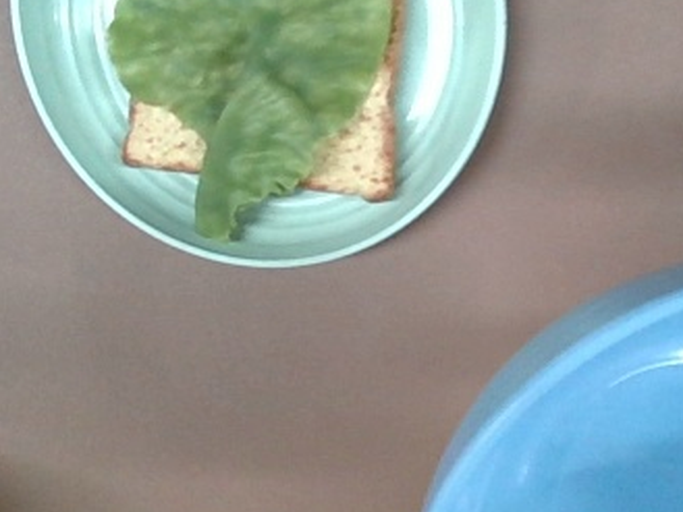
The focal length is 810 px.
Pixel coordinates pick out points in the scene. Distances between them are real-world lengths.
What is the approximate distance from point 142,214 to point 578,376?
241 millimetres

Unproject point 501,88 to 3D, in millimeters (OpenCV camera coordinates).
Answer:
(70, -74, 352)

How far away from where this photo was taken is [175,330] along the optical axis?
399 mm

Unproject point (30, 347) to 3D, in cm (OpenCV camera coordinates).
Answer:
(-14.9, 4.5, 41.3)

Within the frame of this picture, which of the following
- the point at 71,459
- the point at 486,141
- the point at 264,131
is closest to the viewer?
the point at 264,131

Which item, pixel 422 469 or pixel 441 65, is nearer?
pixel 441 65

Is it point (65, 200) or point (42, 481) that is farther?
point (42, 481)

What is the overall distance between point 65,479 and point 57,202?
0.142 metres

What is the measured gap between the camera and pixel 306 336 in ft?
1.277

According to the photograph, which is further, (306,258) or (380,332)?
(380,332)

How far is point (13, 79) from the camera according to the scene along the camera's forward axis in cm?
38.7

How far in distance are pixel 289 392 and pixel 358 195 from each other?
0.105 m

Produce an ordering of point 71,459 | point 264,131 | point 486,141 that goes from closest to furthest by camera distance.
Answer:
1. point 264,131
2. point 486,141
3. point 71,459

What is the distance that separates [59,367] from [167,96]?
152 mm

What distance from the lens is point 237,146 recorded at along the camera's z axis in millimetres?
338

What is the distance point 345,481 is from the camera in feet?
1.318

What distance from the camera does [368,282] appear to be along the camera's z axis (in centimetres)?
37.9

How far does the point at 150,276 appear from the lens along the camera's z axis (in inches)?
15.57

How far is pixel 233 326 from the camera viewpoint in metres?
0.394

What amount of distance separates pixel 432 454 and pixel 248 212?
14.7cm

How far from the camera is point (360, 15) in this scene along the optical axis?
1.061 ft

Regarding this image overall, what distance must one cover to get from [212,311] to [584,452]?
245mm

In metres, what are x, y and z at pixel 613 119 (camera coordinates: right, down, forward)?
(0.120, -0.061, 0.346)
